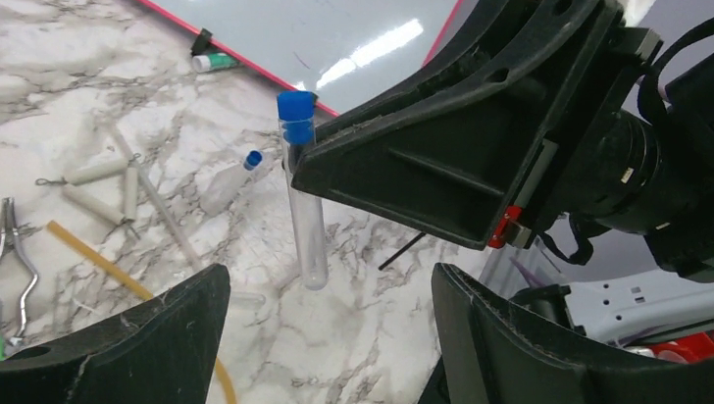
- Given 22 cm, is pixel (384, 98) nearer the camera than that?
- Yes
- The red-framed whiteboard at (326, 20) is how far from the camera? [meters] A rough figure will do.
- 0.57 m or so.
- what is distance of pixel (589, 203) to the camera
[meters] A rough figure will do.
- 0.20 m.
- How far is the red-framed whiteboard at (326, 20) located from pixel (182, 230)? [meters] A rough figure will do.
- Somewhere around 0.34 m.
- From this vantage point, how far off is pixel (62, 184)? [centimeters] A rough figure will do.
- Pixel (62, 184) sits about 37 cm away.
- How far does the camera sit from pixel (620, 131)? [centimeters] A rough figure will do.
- Estimated at 18 cm.
